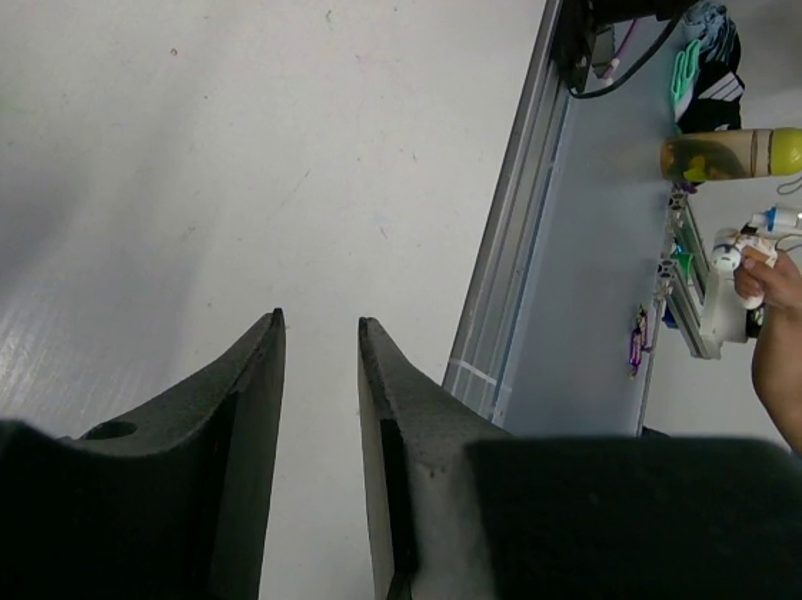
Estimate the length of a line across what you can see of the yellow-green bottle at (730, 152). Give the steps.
True size ~ 7.0 cm
Endpoints: (729, 130), (733, 177)
Apparent size = sqrt((733 - 729)**2 + (177 - 130)**2) = 47 px
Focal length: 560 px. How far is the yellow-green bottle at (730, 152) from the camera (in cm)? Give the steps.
Distance = focal length * true size / apparent size = 560 * 7.0 / 47 = 83.4 cm
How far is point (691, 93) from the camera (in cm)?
86.5
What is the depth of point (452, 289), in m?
0.416
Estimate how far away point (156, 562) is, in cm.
5.9
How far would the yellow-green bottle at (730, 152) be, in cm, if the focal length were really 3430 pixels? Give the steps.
Distance = focal length * true size / apparent size = 3430 * 7.0 / 47 = 510.9 cm
